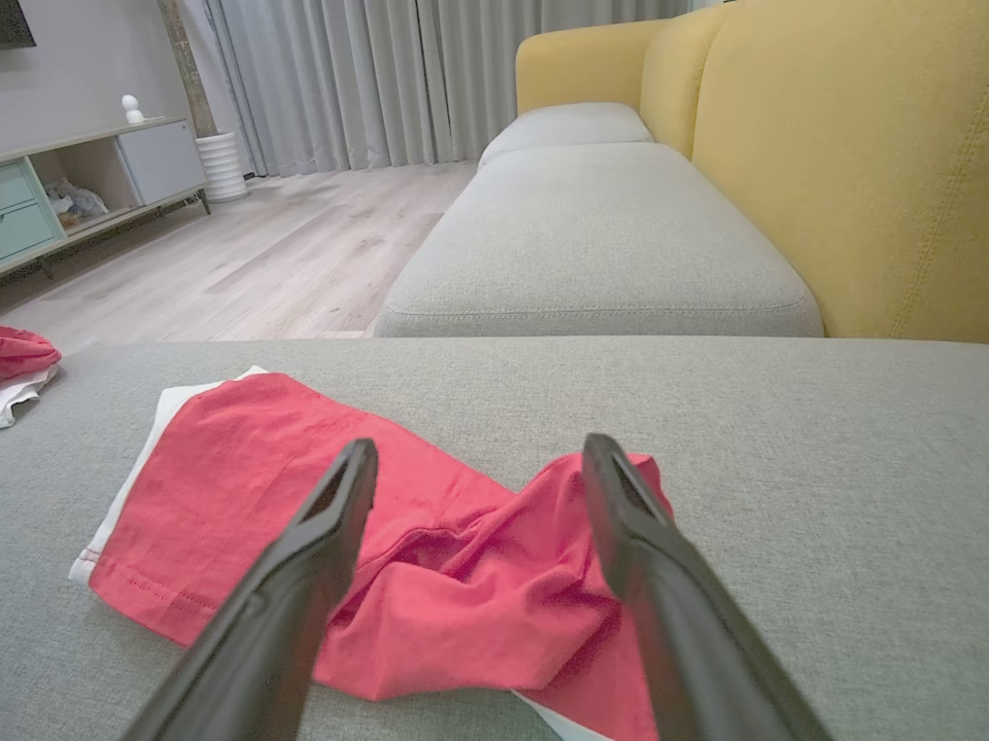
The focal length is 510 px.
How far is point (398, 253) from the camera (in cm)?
194.4
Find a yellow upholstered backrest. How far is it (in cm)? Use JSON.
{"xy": [913, 132], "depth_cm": 47.1}
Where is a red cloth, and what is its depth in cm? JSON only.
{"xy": [478, 608], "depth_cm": 18.9}
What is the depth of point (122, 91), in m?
2.618
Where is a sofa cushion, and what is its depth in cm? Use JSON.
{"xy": [588, 243], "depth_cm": 69.3}
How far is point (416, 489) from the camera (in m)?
0.255
